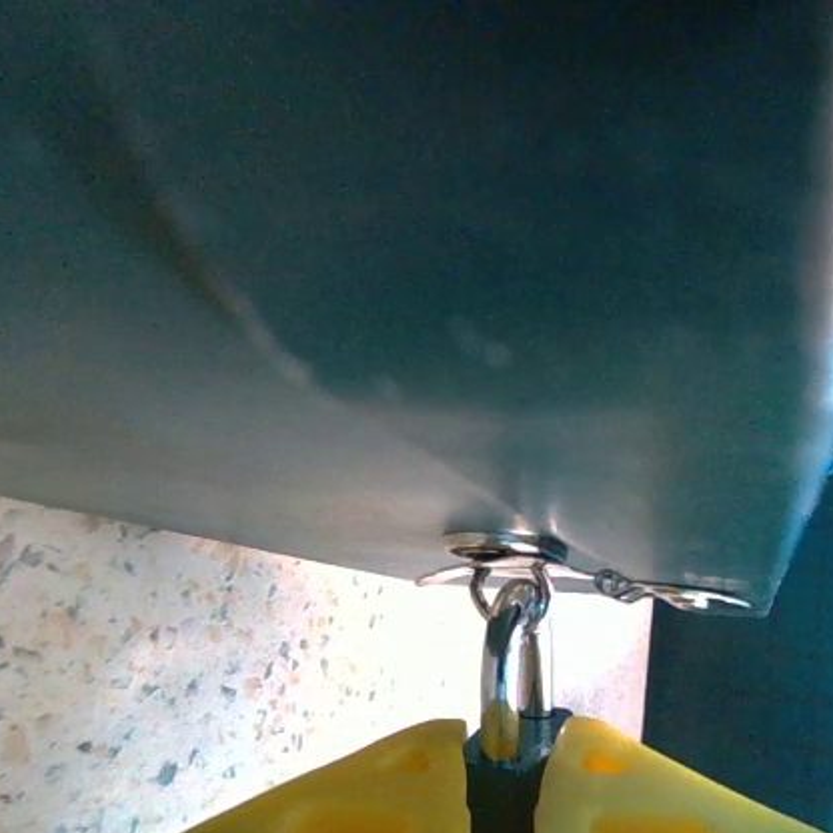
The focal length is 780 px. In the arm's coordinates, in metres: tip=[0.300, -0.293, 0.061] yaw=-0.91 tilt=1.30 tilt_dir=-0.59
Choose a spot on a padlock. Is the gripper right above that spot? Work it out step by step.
Padlock: at (513, 681)
Spot straight below the gripper: (157, 707)
Error right in the image: about -0.004 m
Error up in the image: about 0.012 m
Image right, in the arm's axes = (cos(yaw), sin(yaw)) = (cos(-0.91), sin(-0.91)) = (0.614, -0.790)
Image up, in the arm's axes = (-sin(yaw), cos(yaw)) = (0.790, 0.614)
Move = error right * image right + error up * image up = -0.004 * (0.614, -0.790) + 0.012 * (0.790, 0.614) = (0.007, 0.011) m
Goal = tip + move = (0.300, -0.293) + (0.007, 0.011) = (0.307, -0.282) m
Length of the move = sqrt(0.007^2 + 0.011^2) = 0.013 m
Lined up (within 0.02 m)? 0.013 < 0.02, so yes
